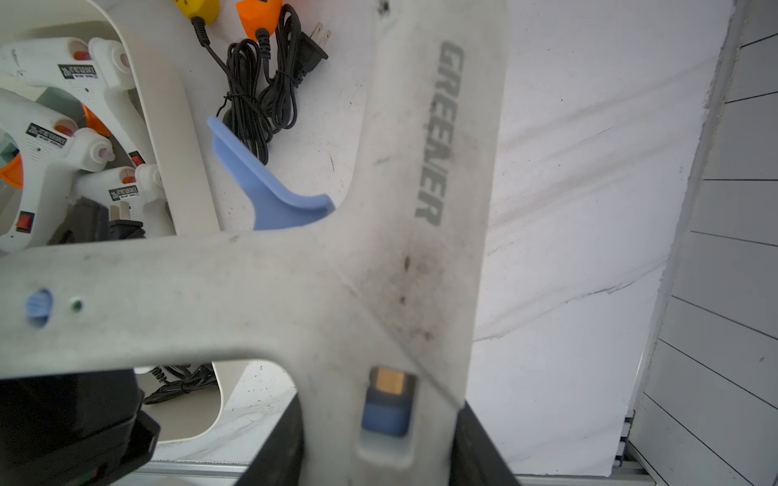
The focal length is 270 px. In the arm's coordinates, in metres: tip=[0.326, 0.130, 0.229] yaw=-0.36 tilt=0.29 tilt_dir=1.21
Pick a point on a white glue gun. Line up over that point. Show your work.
White glue gun: pixel (90, 71)
Spot straight below the gripper: (380, 257)
Error right in the picture ≈ -0.222 m
Error up in the picture ≈ 0.148 m
Picture right, in the arm's axes = (cos(yaw), sin(yaw)) = (cos(-0.36), sin(-0.36)) = (0.936, -0.352)
Picture up, in the arm's axes = (-sin(yaw), cos(yaw)) = (0.352, 0.936)
Move = error right * picture right + error up * picture up = -0.222 * (0.936, -0.352) + 0.148 * (0.352, 0.936) = (-0.156, 0.217) m
New position = tip + move = (0.326, 0.130) + (-0.156, 0.217) = (0.170, 0.347) m
Distance to move = sqrt((-0.156)^2 + 0.217^2) = 0.267 m
Lined up already (within 0.02 m)? 0.267 >= 0.02, so no
